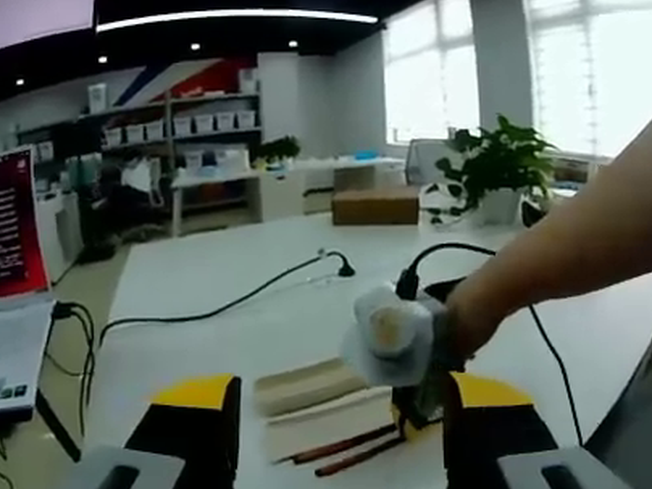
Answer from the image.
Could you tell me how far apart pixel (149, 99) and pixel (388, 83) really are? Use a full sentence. Between pixel (149, 99) and pixel (388, 83), the distance is 4.06 m.
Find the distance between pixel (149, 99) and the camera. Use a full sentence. In this image, the depth of pixel (149, 99) is roughly 4.99 m.
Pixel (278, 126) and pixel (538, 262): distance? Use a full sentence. Between pixel (278, 126) and pixel (538, 262), the distance is 5.80 m.
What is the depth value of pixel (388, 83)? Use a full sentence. Pixel (388, 83) is at a depth of 4.21 m.
